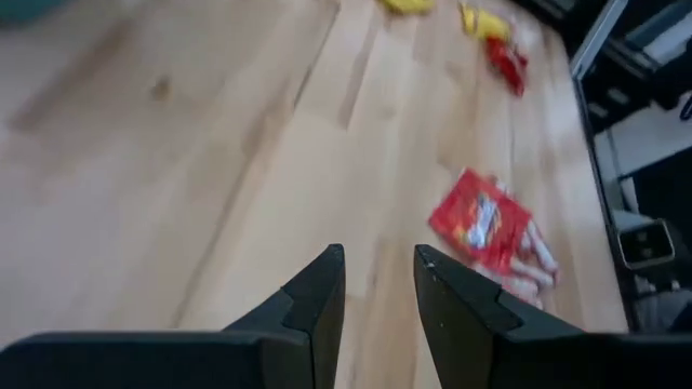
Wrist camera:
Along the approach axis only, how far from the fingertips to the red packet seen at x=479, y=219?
roughly 169 millimetres
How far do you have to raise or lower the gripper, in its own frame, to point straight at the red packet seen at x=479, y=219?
down 60 millimetres
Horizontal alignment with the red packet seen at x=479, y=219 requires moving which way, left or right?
right
